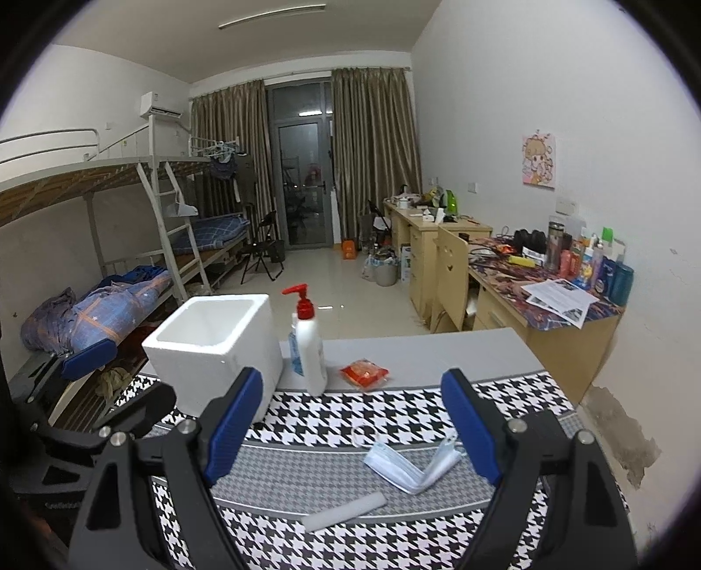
camera to the point at column 340, row 128 distance pls
[metres] Number only.

3.12

Need depth of the point at column 530, row 132 from the camera. [metres] Number only.

1.02

Looking at this photo, what's the depth of the point at column 244, row 468 in metres? Number only.

0.31

How far is the point at column 181, row 169 to the point at column 340, row 128 in metres? Number only.

2.11

Is the point at column 425, row 168 or is the point at column 181, row 169 the farther one from the camera?

point at column 425, row 168

Depth estimate for the point at column 371, row 83, please. [metres] Number only.

2.81

